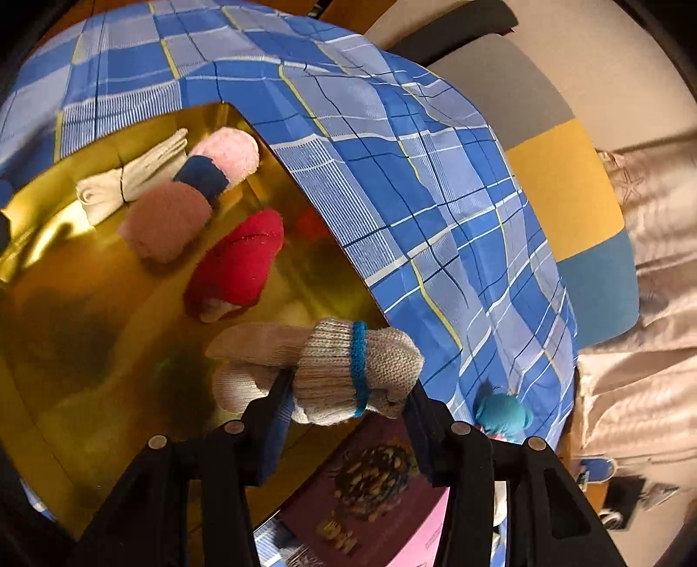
1. Judging from the image, how far is point 570,326 from point 385,436?
(A) 42.8 centimeters
(B) 77.5 centimeters
(B)
2. How much distance separates the camera from point 507,291?
(A) 134.9 centimeters
(B) 81.5 centimeters
(C) 49.2 centimeters
(C)
3. Which has the larger depth value, point 549,404 or point 570,326?
(A) point 570,326
(B) point 549,404
(A)
